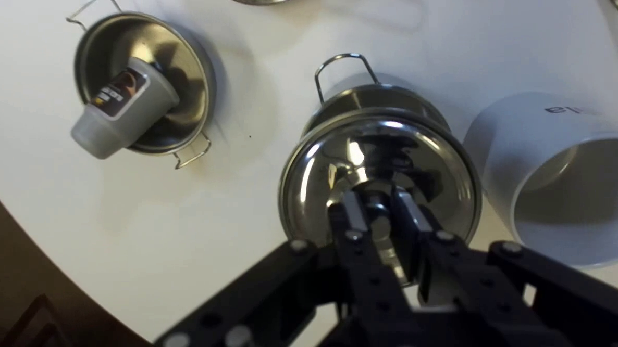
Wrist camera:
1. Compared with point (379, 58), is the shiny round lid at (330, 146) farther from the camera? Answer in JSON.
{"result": false}
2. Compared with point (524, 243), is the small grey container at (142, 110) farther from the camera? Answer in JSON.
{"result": true}
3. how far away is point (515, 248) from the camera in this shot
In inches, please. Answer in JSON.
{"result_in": 4.8}
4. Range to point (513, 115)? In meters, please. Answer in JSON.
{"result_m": 0.245}
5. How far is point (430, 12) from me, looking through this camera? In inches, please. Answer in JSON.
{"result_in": 10.2}
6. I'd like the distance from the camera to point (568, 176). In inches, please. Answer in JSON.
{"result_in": 10.8}
